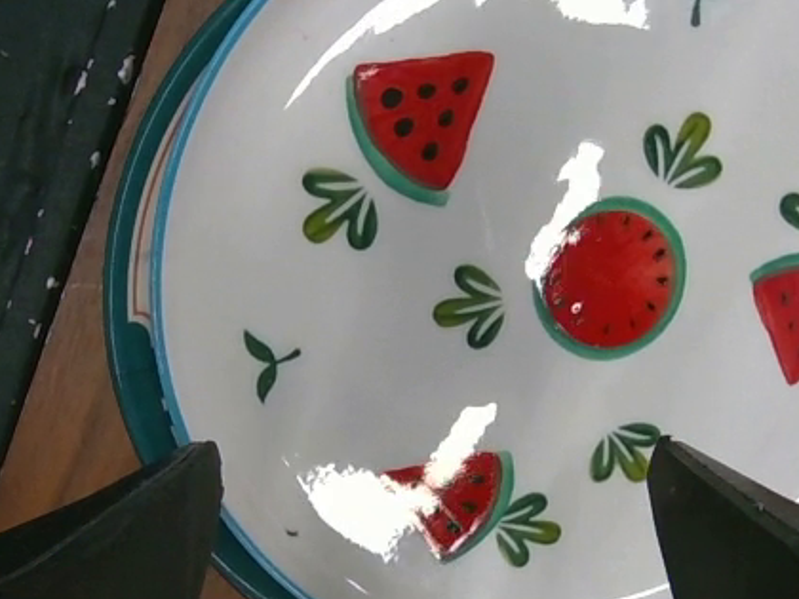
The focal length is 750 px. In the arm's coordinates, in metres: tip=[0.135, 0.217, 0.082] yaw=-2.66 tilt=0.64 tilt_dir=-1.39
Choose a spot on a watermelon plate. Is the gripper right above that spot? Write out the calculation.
Watermelon plate: at (577, 88)
Going straight down, the gripper lands at: (395, 390)
Gap right in the picture ≈ 0.042 m
Gap up in the picture ≈ 0.074 m
Picture right, in the arm's axes = (cos(yaw), sin(yaw)) = (cos(-2.66), sin(-2.66)) = (-0.886, -0.463)
Picture up, in the arm's axes = (-sin(yaw), cos(yaw)) = (0.463, -0.886)
Move = gap right × picture right + gap up × picture up = 0.042 × (-0.886, -0.463) + 0.074 × (0.463, -0.886) = (-0.003, -0.085) m
Goal = tip + move = (0.135, 0.217) + (-0.003, -0.085) = (0.132, 0.132) m
Length of the move = √((-0.003)² + (-0.085)²) = 0.085 m
Lined up (within 0.02 m)? 0.085 ≥ 0.02, so no
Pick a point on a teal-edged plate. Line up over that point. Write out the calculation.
Teal-edged plate: at (136, 337)
Going straight down, the gripper lands at: (395, 390)
Gap right in the picture ≈ -0.061 m
Gap up in the picture ≈ 0.018 m
Picture right, in the arm's axes = (cos(yaw), sin(yaw)) = (cos(-2.66), sin(-2.66)) = (-0.886, -0.463)
Picture up, in the arm's axes = (-sin(yaw), cos(yaw)) = (0.463, -0.886)
Move = gap right × picture right + gap up × picture up = -0.061 × (-0.886, -0.463) + 0.018 × (0.463, -0.886) = (0.062, 0.012) m
Goal = tip + move = (0.135, 0.217) + (0.062, 0.012) = (0.197, 0.229) m
Length of the move = √(0.062² + 0.012²) = 0.063 m
Lined up before moving (within 0.02 m)? 0.063 ≥ 0.02, so no
